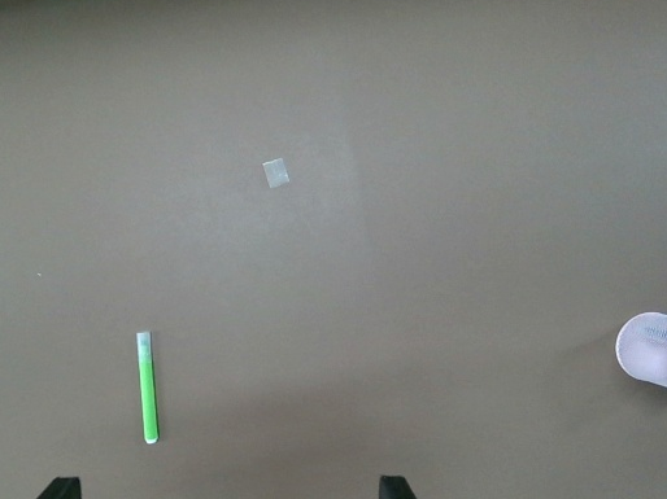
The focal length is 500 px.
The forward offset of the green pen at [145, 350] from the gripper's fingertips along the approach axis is 16.7in.
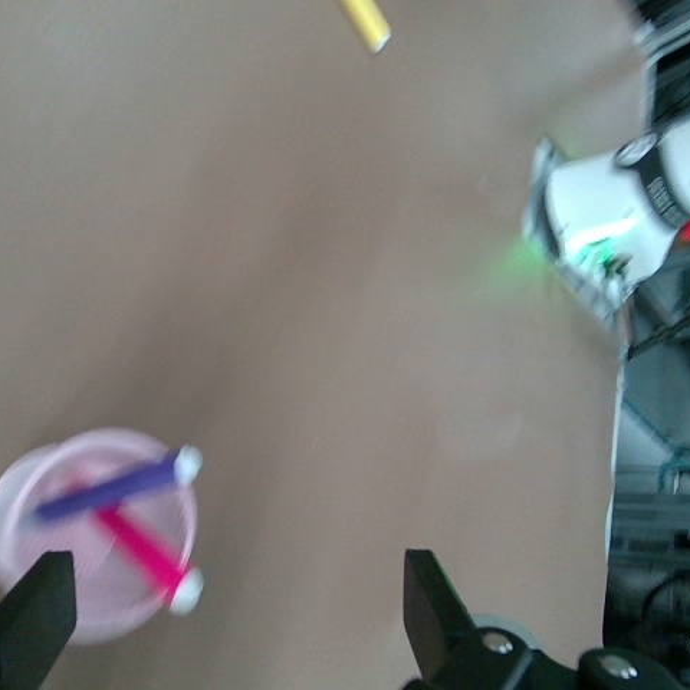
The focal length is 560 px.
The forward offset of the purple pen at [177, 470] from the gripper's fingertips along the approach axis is 4.2in.
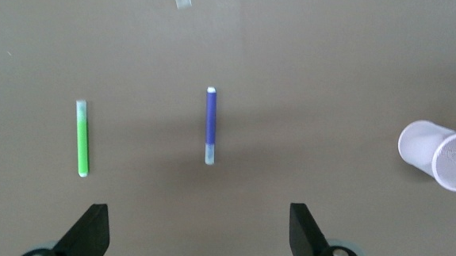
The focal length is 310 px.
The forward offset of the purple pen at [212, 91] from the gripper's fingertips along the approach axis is 14.1in.
